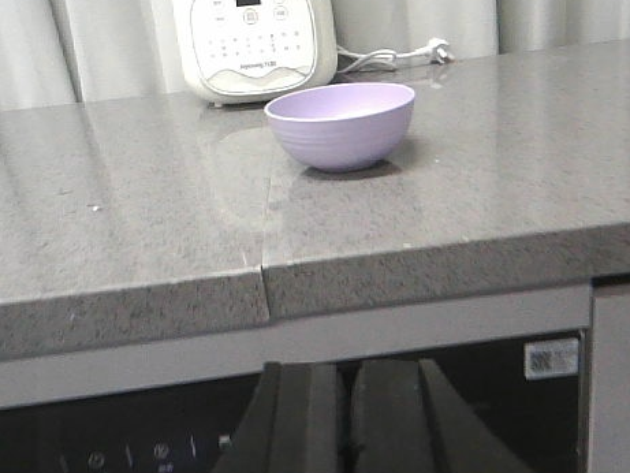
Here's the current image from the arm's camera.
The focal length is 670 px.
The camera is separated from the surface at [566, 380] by 0.50 metres.
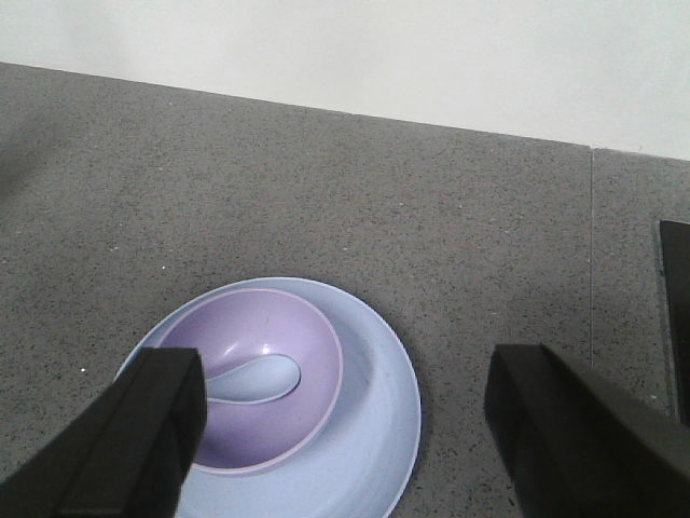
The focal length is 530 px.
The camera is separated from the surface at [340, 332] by 0.42 metres.
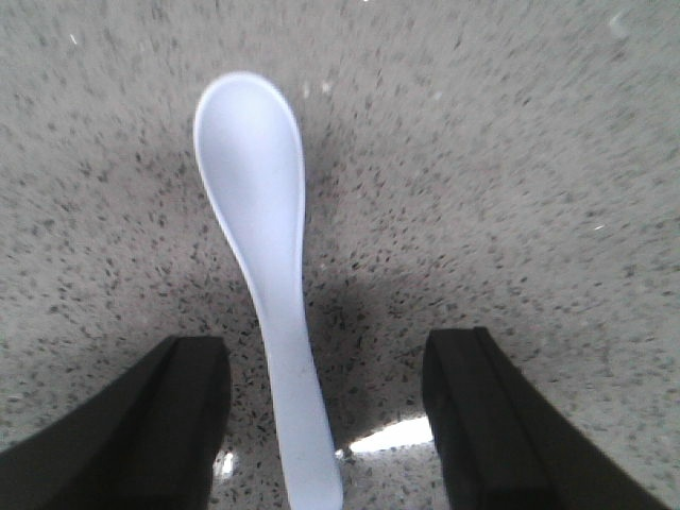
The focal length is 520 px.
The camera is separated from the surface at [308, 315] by 0.19 metres.
